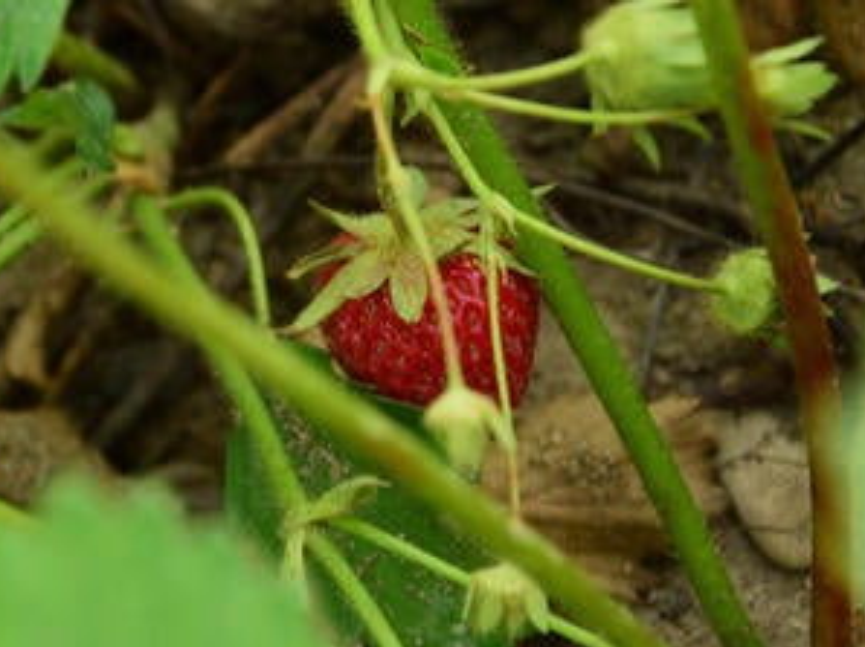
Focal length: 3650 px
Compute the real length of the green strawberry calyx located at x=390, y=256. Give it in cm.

2.6 centimetres

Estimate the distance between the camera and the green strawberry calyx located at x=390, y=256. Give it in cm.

41.2 centimetres

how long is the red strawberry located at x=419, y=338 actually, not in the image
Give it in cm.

2.4 centimetres

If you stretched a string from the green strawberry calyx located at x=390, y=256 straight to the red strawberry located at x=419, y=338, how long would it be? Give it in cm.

1.1 centimetres

